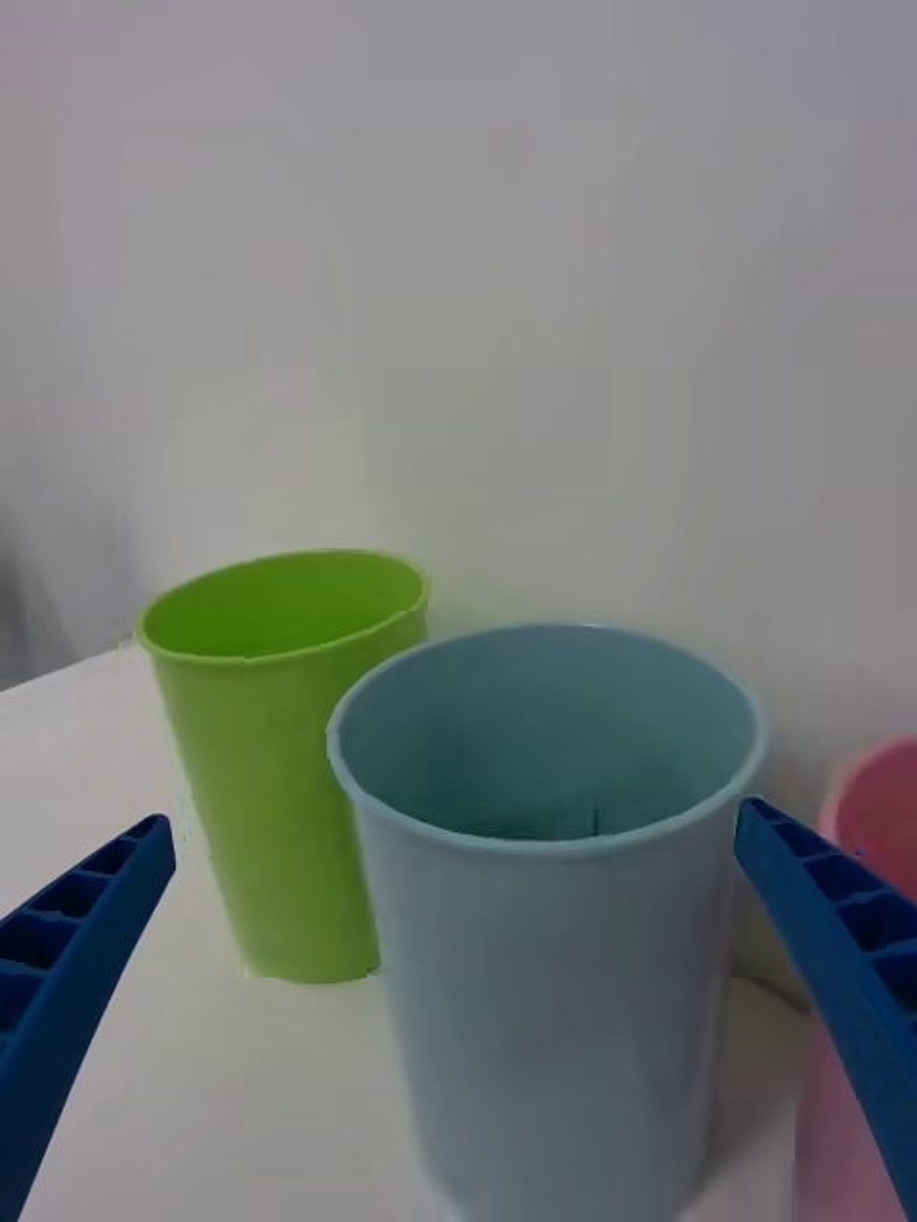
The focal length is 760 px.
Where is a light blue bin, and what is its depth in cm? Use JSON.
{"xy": [545, 898], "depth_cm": 22.9}
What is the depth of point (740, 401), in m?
0.32
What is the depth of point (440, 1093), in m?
0.30
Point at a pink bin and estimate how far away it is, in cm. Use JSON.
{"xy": [841, 1131], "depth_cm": 21.1}
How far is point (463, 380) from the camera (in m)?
0.43
